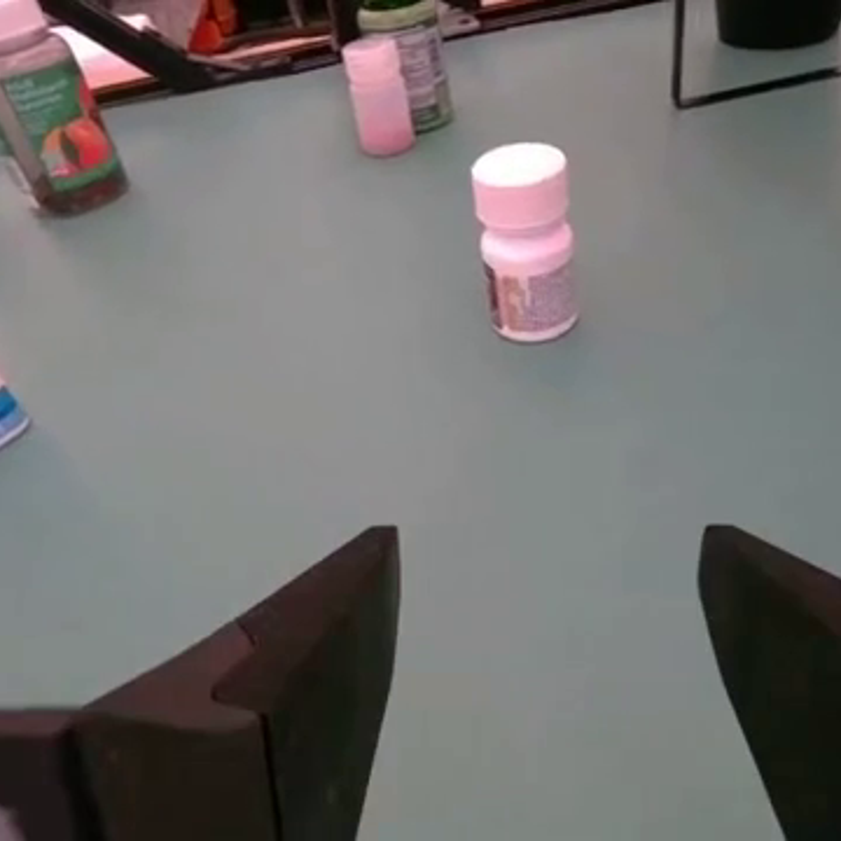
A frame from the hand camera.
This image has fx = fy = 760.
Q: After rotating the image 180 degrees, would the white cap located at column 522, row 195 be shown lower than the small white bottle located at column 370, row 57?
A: no
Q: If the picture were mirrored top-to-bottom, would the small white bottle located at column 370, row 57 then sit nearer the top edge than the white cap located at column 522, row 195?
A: no
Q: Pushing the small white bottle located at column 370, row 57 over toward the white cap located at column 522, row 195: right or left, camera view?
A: right
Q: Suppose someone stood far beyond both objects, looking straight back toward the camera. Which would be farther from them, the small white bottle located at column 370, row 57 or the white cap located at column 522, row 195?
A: the white cap
